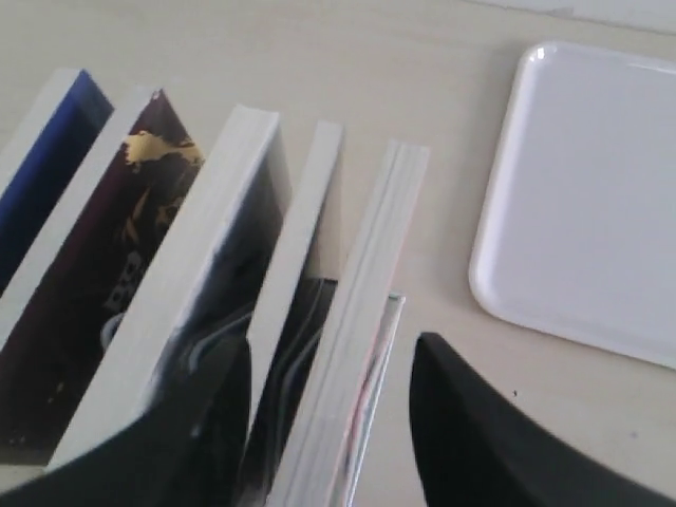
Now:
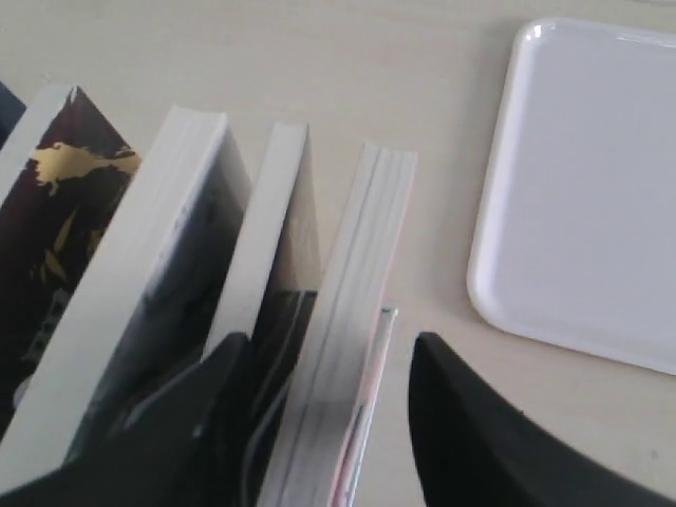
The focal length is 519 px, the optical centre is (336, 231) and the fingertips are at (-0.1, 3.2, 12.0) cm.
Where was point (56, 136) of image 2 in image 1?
[142, 126]
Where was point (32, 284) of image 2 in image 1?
[115, 246]
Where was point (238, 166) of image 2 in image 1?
[281, 161]
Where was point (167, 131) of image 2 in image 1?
[231, 125]
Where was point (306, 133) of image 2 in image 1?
[343, 131]
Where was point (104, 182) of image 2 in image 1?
[171, 165]
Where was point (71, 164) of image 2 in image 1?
[150, 149]
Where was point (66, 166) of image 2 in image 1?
[147, 150]
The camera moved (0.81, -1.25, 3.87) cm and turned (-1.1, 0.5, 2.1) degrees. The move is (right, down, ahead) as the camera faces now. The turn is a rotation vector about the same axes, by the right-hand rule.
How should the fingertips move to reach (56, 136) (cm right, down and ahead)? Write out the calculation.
Same point in image 1: (142, 126)
Lens distortion: small
With the camera's turn undone = (142, 126) rotated by (1.1, -0.5, -2.1) degrees = (132, 123)
Disparity in x = 132 - 56 = 76 px
Pixels from centre = 132 - 336 = -204 px
Depth = (focal length × move right - pixels from centre × move ahead) / disparity = (519 × 0.81 - (-204) × 3.87) / 76 = (420.39 - (-789.48)) / 76 = 1209.87 / 76 = 15.9 cm
Right of the camera = (x - centre x) × depth / focal length = (56 - 336) × 15.9 / 519 = -8.6 cm
Down from the camera = (y - centre y) × depth / focal length = (136 - 231) × 15.9 / 519 = -2.9 cm
From the fingertips = (right, down, depth) - fingertips = (-8.6, -2.9, 15.9) - (-0.1, 3.2, 12.0) = (-8.5, -6.1, 3.9) cm
Between the fingers? no
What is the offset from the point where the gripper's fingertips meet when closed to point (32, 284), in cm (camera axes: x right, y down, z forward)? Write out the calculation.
Same point in image 1: (115, 246)
Lens distortion: small
With the camera's turn undone = (115, 246) rotated by (1.1, -0.5, -2.1) degrees = (110, 244)
Disparity in x = 110 - 32 = 78 px
Pixels from centre = 110 - 336 = -226 px
Depth = (focal length × move right - pixels from centre × move ahead) / disparity = (519 × 0.81 - (-226) × 3.87) / 78 = (420.39 - (-874.62)) / 78 = 1295.01 / 78 = 16.6 cm
Right of the camera = (x - centre x) × depth / focal length = (32 - 336) × 16.6 / 519 = -9.7 cm
Down from the camera = (y - centre y) × depth / focal length = (284 - 231) × 16.6 / 519 = 1.7 cm
From the fingertips = (right, down, depth) - fingertips = (-9.7, 1.7, 16.6) - (-0.1, 3.2, 12.0) = (-9.6, -1.5, 4.6) cm
Between the fingers? no
